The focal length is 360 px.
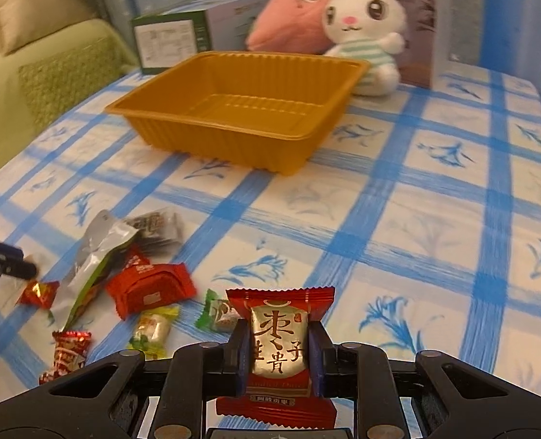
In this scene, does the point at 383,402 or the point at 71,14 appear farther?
the point at 71,14

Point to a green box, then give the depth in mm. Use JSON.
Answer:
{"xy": [172, 36], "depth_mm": 592}

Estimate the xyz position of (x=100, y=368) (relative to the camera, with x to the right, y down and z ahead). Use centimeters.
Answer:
(-4.2, 3.6, 7.7)

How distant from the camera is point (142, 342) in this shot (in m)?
0.23

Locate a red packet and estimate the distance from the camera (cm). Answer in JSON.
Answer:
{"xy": [153, 288], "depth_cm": 25.4}

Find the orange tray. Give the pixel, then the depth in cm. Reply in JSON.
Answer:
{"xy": [230, 134], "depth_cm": 34.1}

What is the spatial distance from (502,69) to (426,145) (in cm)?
40.3

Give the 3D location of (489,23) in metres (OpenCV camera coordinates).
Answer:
(0.417, -0.388, 0.532)

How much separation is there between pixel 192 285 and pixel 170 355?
2.20 inches

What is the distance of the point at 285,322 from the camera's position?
0.438 feet

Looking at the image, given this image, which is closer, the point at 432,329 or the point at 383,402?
the point at 383,402

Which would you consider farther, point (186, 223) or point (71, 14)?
point (71, 14)

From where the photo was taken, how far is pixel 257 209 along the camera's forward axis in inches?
13.25

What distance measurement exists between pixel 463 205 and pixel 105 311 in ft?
1.08

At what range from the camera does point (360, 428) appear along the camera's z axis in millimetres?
56

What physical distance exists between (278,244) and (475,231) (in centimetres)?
17.4

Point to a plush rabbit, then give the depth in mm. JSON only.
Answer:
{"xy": [367, 34], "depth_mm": 424}

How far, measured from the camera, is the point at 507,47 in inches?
21.26

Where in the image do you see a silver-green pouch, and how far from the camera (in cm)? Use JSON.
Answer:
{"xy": [100, 257], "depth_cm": 27.3}

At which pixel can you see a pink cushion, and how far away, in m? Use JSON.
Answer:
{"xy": [289, 23], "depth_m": 0.543}

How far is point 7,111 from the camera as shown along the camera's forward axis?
42.64 inches

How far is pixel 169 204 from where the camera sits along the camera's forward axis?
360mm

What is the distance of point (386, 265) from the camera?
0.884 ft
